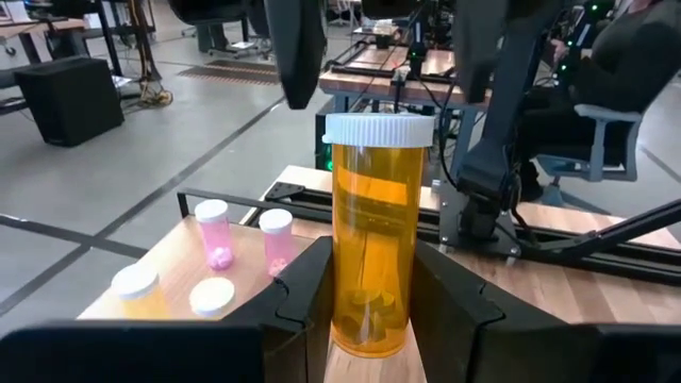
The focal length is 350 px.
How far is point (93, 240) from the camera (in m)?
1.844
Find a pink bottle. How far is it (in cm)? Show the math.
Pixel: (211, 209)
Edge pixels: (202, 236), (229, 233)
Size in the image = √((229 − 202)² + (236 − 233)²) = 27 px
Actual size ≈ 2.3 cm
Distance from the camera = focal length × actual size / size in the image = 350 × 2.3 / 27 = 29.8 cm
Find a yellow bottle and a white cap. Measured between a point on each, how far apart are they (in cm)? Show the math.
Yellow bottle: at (379, 142), depth ≈ 8.0 cm
White cap: at (355, 129), depth ≈ 8.1 cm
Difference across the image ≈ 0.6 cm
Depth difference = 8.1 − 8.0 = 0.1 cm
Total distance = √(difference across the image² + depth difference²) = √(0.6² + 0.1²) = 0.6 cm
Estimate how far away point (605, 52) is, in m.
1.402
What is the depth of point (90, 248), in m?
1.787
